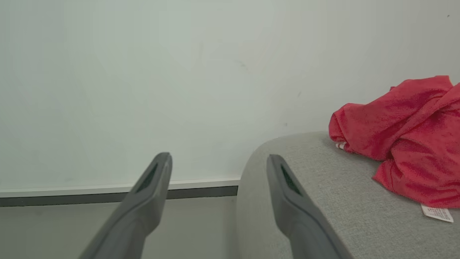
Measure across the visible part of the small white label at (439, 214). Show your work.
True span ≈ 2.8 cm
Endpoints: (422, 211), (451, 216)
Span in pixels = √((451 − 422)² + (216 − 211)²) = 29 px
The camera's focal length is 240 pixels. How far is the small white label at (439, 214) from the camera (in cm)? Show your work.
Distance from the camera = focal length × true span / span in pixels = 240 × 2.8 / 29 = 23.2 cm
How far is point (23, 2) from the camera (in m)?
0.539
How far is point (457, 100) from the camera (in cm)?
24.6
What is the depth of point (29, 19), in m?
0.556
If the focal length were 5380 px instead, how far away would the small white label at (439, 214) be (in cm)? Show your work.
Distance from the camera = focal length × true span / span in pixels = 5380 × 2.8 / 29 = 519.4 cm
